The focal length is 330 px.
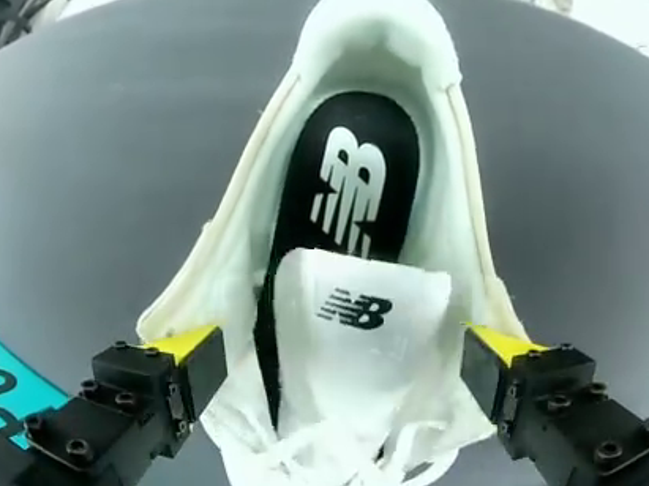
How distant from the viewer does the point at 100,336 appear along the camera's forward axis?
0.21 meters

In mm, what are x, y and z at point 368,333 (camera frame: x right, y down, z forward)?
(16, 33, 118)

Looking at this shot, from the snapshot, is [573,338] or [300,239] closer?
[300,239]

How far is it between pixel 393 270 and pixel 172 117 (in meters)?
0.19

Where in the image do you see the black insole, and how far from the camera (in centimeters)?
(354, 180), 13.9 centimeters

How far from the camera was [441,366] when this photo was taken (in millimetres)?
121

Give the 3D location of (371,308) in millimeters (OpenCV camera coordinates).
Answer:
(17, 23, 116)

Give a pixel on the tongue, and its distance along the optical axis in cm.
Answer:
[360,314], 11.7 cm

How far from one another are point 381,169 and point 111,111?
8.84 inches

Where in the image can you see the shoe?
(362, 136)

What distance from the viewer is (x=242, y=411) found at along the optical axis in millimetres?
128

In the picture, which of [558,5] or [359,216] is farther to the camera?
[558,5]

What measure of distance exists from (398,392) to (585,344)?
6.16 inches

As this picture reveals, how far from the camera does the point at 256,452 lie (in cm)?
12.5

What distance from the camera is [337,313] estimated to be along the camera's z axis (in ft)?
0.39

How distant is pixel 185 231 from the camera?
0.20 m

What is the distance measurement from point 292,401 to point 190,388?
2.12 inches

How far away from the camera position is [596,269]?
17.0cm

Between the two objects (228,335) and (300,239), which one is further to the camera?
(300,239)

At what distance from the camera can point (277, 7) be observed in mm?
200
